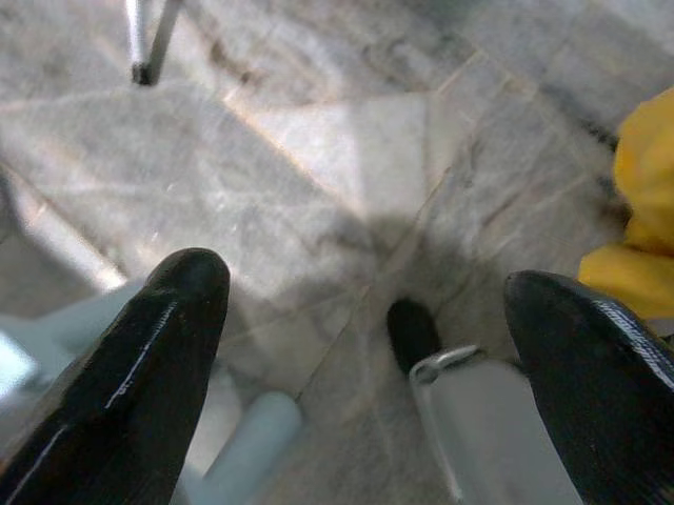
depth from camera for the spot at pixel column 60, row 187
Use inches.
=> 26.7
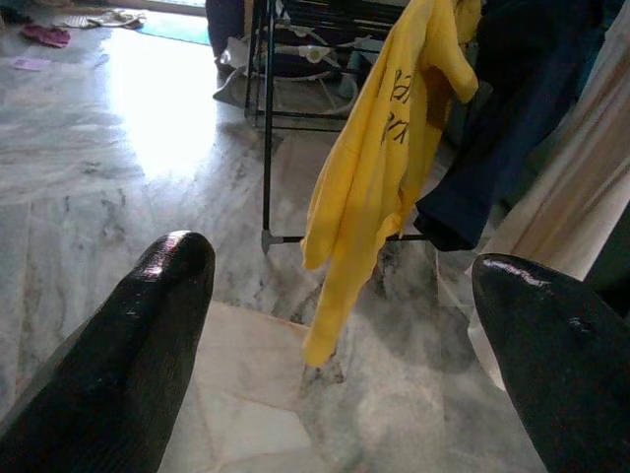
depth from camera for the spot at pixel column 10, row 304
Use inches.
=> 33.6
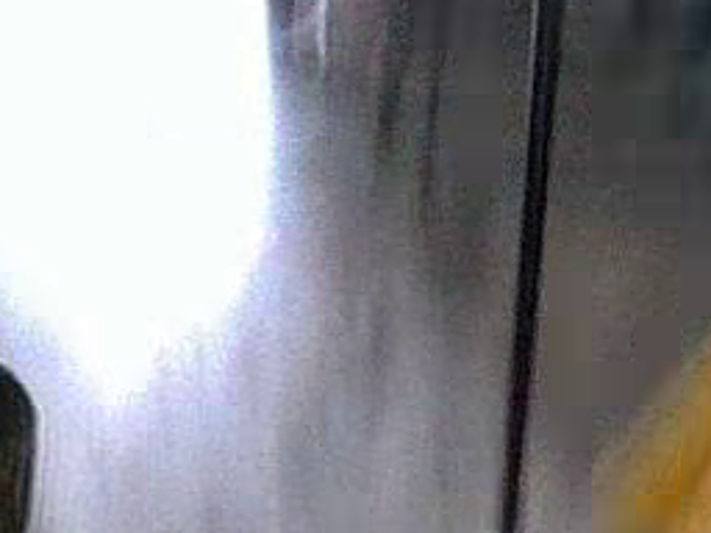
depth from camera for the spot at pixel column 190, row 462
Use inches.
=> 41.1
